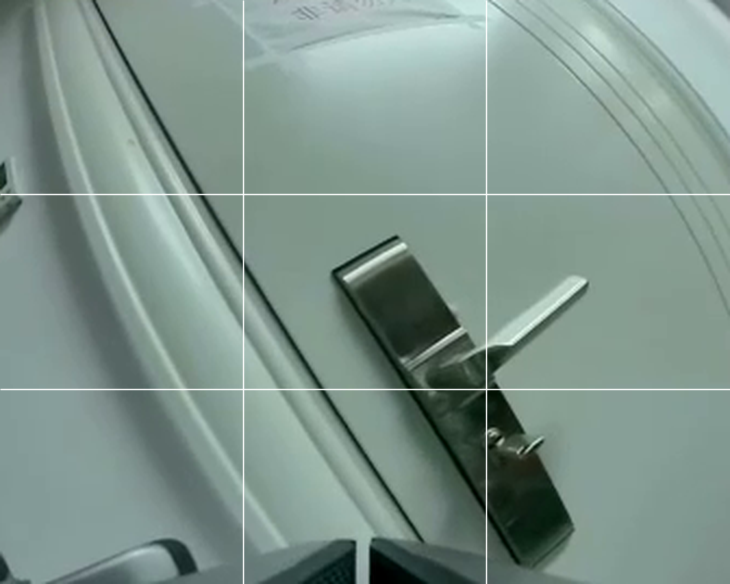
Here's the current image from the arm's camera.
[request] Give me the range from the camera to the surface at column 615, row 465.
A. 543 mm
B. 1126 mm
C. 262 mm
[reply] C
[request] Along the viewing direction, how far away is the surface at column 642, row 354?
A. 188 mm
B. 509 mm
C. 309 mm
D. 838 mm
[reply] C
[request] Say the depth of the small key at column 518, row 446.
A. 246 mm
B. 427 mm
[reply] A
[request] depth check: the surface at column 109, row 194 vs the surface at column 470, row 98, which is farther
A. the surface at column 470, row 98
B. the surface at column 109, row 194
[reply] A
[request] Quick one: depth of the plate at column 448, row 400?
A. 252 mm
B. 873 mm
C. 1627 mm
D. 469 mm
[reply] A
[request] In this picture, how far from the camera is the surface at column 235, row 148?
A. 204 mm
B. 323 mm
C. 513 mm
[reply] B
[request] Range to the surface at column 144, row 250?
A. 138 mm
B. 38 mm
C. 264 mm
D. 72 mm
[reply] C
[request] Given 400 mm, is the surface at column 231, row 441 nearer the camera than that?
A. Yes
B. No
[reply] A
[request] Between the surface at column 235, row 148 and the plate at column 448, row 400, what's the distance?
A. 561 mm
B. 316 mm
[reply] B
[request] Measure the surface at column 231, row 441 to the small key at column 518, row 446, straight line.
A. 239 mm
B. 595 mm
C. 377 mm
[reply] A
